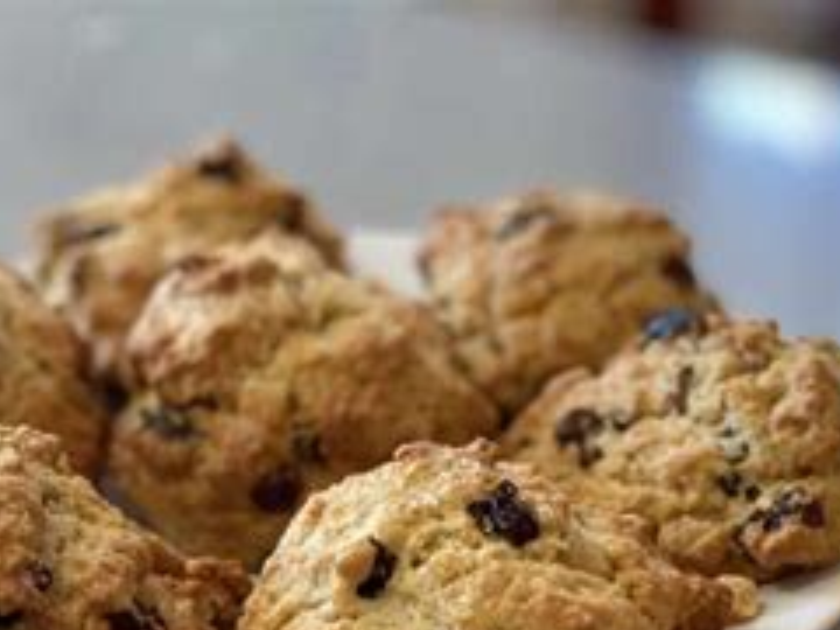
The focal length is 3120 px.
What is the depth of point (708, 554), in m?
0.45
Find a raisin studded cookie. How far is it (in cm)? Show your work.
Pixel: (463, 603)
Opposite edges: (243, 614), (754, 593)
Size in pixels = √((754 − 243)² + (614 − 593)²) = 511 px
Physical size ≈ 6.7 cm
Distance from the camera = focal length × physical size / size in pixels = 3120 × 6.7 / 511 = 40.9 cm
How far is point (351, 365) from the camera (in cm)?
46.0
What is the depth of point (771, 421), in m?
0.45
